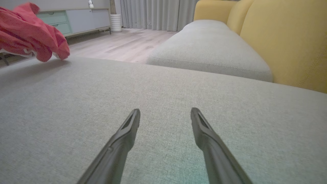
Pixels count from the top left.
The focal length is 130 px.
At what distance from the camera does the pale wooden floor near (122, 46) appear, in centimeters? The pale wooden floor near (122, 46) sits 201.3 cm from the camera.
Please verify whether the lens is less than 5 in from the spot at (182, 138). nope
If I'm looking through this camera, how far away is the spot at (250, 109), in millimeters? Looking through the camera, the spot at (250, 109) is about 205 mm away.
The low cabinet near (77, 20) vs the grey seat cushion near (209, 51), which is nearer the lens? Weighing the low cabinet near (77, 20) against the grey seat cushion near (209, 51) for camera distance, the nearer is the grey seat cushion.
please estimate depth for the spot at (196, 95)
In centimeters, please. The depth of the spot at (196, 95) is 23.0 cm.
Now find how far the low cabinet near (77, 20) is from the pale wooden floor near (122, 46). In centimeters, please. The segment joining the pale wooden floor near (122, 46) and the low cabinet near (77, 20) has a length of 88.4 cm.
